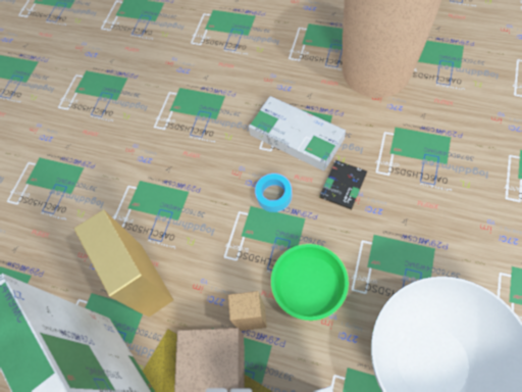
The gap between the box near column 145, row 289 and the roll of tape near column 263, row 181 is 16.0 cm.
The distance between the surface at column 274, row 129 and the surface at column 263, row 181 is 7.9 cm.
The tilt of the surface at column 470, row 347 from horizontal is 43 degrees.
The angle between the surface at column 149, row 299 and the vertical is 0 degrees.
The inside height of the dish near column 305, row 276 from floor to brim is 2.1 cm.
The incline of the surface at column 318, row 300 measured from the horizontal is 0 degrees.
